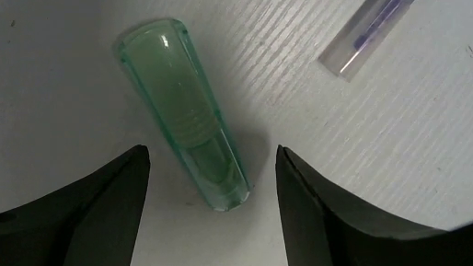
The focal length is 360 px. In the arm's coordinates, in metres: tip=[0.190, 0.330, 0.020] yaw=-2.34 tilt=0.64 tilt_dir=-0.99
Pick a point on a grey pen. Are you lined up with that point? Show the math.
Grey pen: at (351, 46)
Spot straight below the gripper: (211, 154)
Offset right in the picture ≈ 0.060 m
Offset up in the picture ≈ 0.043 m
Picture right, in the arm's axes = (cos(yaw), sin(yaw)) = (cos(-2.34), sin(-2.34)) = (-0.696, -0.718)
Picture up, in the arm's axes = (-sin(yaw), cos(yaw)) = (0.718, -0.696)
Move = offset right * picture right + offset up * picture up = 0.060 * (-0.696, -0.718) + 0.043 * (0.718, -0.696) = (-0.011, -0.073) m
Target = tip + move = (0.190, 0.330) + (-0.011, -0.073) = (0.179, 0.257) m
Distance to move = sqrt((-0.011)^2 + (-0.073)^2) = 0.074 m
Lined up (within 0.02 m)? 0.074 >= 0.02, so no
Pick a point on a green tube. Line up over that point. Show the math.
Green tube: at (157, 53)
Spot straight below the gripper: (211, 154)
Offset right in the picture ≈ -0.021 m
Offset up in the picture ≈ 0.041 m
Picture right, in the arm's axes = (cos(yaw), sin(yaw)) = (cos(-2.34), sin(-2.34)) = (-0.696, -0.718)
Picture up, in the arm's axes = (-sin(yaw), cos(yaw)) = (0.718, -0.696)
Move = offset right * picture right + offset up * picture up = -0.021 * (-0.696, -0.718) + 0.041 * (0.718, -0.696) = (0.044, -0.013) m
Target = tip + move = (0.190, 0.330) + (0.044, -0.013) = (0.234, 0.317) m
Distance to move = sqrt(0.044^2 + (-0.013)^2) = 0.046 m
Lined up already (within 0.02 m)? 0.046 >= 0.02, so no
